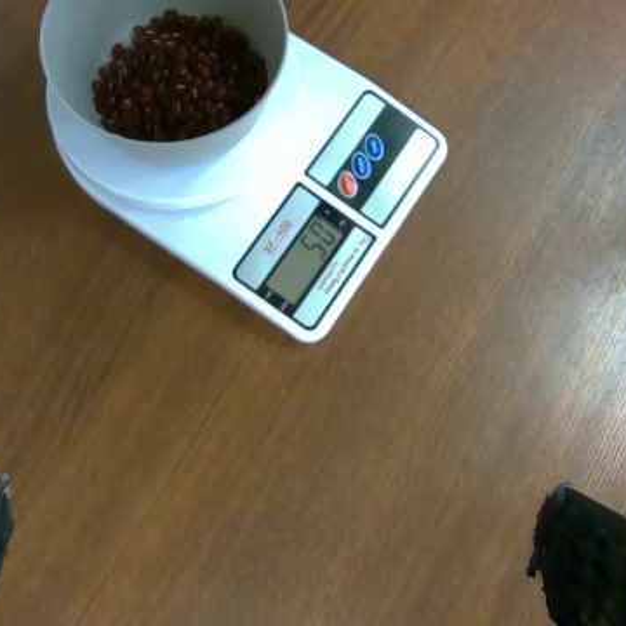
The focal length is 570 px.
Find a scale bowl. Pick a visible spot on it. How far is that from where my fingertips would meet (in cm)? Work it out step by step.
Where the fingertips would meet: pixel (277, 514), depth: about 9.5 cm
Scale bowl: pixel (86, 25), depth: about 29.7 cm
Ahead = object depth - fingertip depth = 29.7 - 9.5 = 20.2 cm
Right of the fingertips: about -10.3 cm
Down from the fingertips: about -18.7 cm
Distance = sqrt(ahead^2 + right^2 + down^2) = sqrt(20.2^2 + (-10.3)^2 + (-18.7)^2) = 29.4 cm
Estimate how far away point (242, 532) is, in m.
0.304
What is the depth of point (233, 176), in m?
0.312
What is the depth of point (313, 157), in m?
0.328
